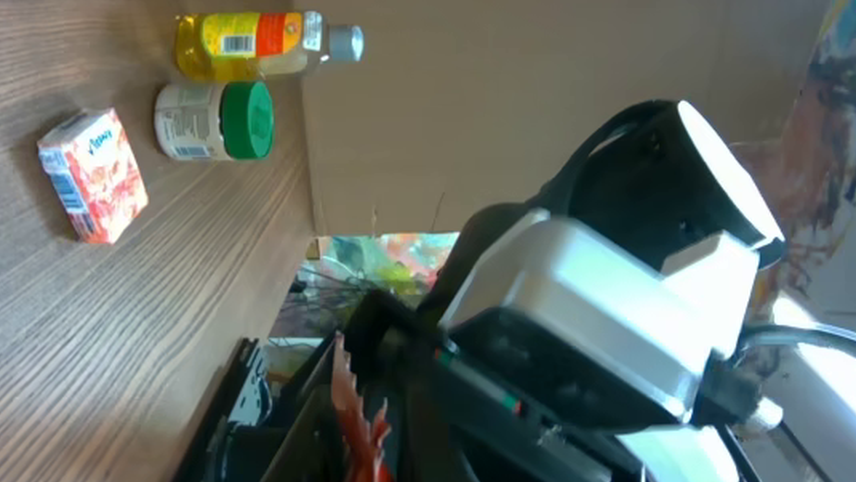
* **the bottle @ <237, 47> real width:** 0.05 metres
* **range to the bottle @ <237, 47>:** 0.45 metres
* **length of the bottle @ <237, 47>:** 0.17 metres
